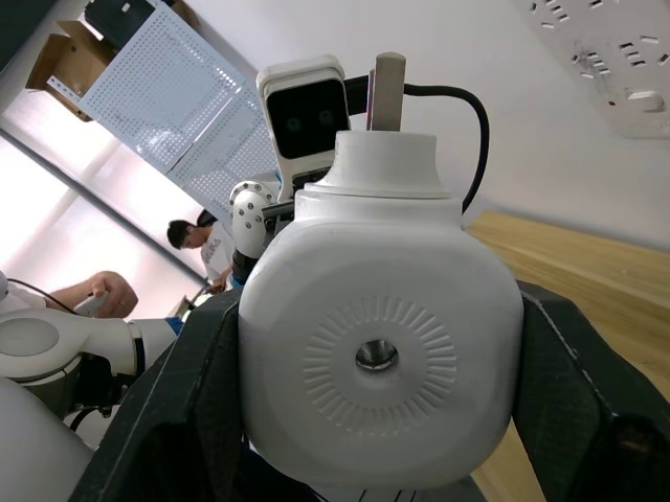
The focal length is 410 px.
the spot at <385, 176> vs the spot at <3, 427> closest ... the spot at <385, 176>
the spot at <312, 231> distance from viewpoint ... 3.1 inches
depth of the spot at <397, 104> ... 3.5 inches
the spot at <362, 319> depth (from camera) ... 3.1 inches
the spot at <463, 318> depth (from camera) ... 3.1 inches
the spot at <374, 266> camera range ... 3.0 inches
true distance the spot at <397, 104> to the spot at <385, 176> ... 0.7 inches
